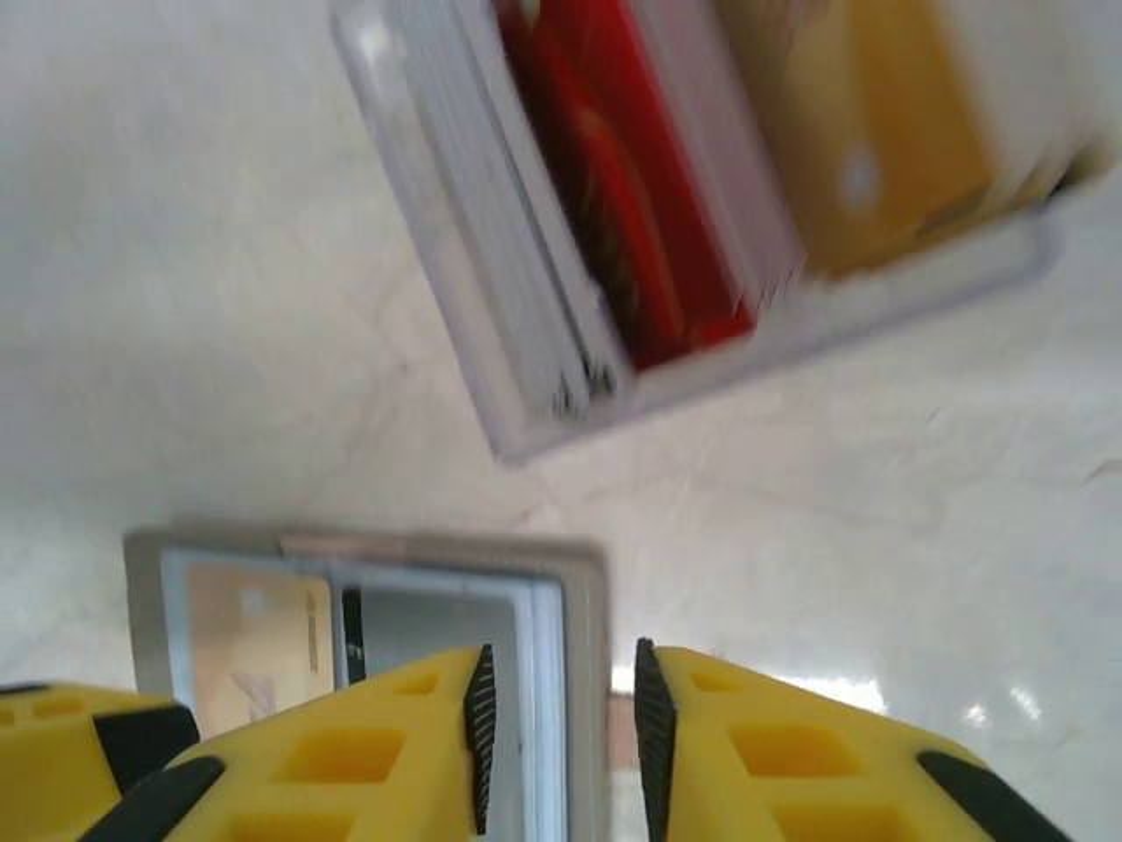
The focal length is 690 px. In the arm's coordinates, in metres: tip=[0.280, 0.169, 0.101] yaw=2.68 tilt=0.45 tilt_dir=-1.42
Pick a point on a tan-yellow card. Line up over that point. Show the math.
Tan-yellow card: at (258, 621)
Where the gripper would land: (657, 523)
Gap right in the image ~ -0.122 m
Gap up in the image ~ -0.035 m
Image right, in the arm's axes = (cos(yaw), sin(yaw)) = (cos(2.68), sin(2.68)) = (-0.895, 0.445)
Image up, in the arm's axes = (-sin(yaw), cos(yaw)) = (-0.445, -0.895)
Move = gap right * image right + gap up * image up = -0.122 * (-0.895, 0.445) + (-0.035) * (-0.445, -0.895) = (0.125, -0.023) m
New position = tip + move = (0.280, 0.169) + (0.125, -0.023) = (0.405, 0.146) m
Distance to move = sqrt(0.125**2 + (-0.023)**2) = 0.127 m
Lined up to begin with (within 0.02 m)? 0.127 >= 0.02, so no
